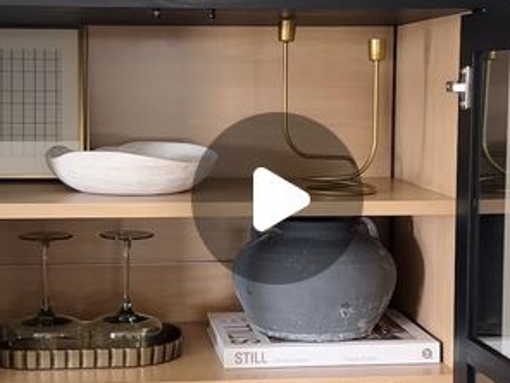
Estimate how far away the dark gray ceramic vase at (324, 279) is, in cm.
149.7
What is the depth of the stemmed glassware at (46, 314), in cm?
156.4
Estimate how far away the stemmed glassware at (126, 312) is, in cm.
156.6
